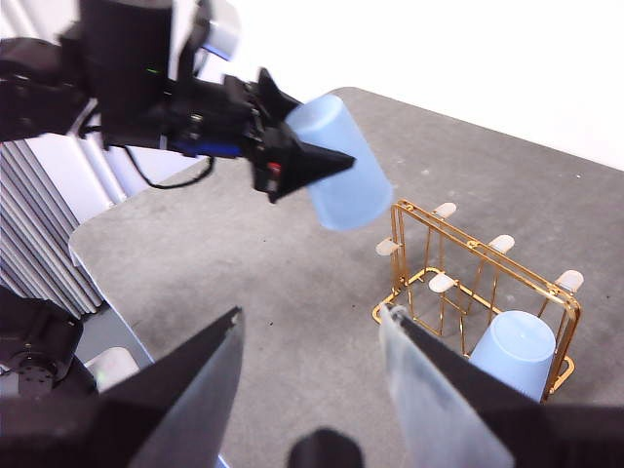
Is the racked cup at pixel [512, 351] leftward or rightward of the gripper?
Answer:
Right.
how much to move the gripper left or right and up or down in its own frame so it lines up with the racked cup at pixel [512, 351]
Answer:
Right 0.171 m and down 0.168 m.
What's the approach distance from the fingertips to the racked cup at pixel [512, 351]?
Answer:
Approx. 0.211 m.
